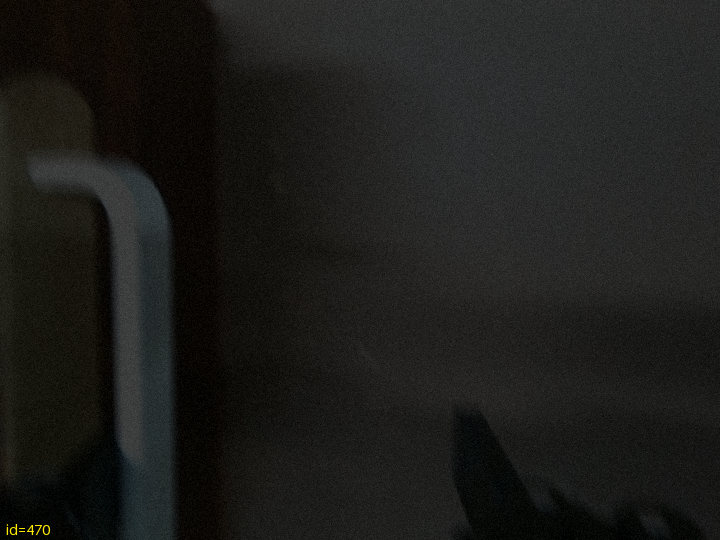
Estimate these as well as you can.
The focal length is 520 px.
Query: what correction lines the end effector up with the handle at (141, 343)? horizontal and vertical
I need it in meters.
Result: left: 0.036, up: 0.039
